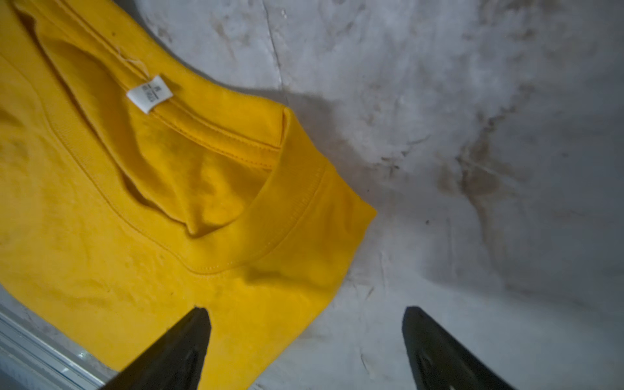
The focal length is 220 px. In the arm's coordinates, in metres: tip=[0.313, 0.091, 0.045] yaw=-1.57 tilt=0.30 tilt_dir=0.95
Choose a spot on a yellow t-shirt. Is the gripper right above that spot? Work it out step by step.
Yellow t-shirt: pixel (170, 210)
Going straight down, the gripper lands at: (319, 283)
Gap right in the picture ~ -0.079 m
Gap up in the picture ~ 0.035 m
Picture right, in the arm's axes = (cos(yaw), sin(yaw)) = (cos(-1.57), sin(-1.57)) = (0.001, -1.000)
Picture up, in the arm's axes = (-sin(yaw), cos(yaw)) = (1.000, 0.001)
Move = gap right * picture right + gap up * picture up = -0.079 * (0.001, -1.000) + 0.035 * (1.000, 0.001) = (0.035, 0.079) m
Goal = tip + move = (0.313, 0.091) + (0.035, 0.079) = (0.348, 0.170) m
Length of the move = sqrt(0.035**2 + 0.079**2) = 0.086 m
Lined up (within 0.02 m)? 0.086 >= 0.02, so no
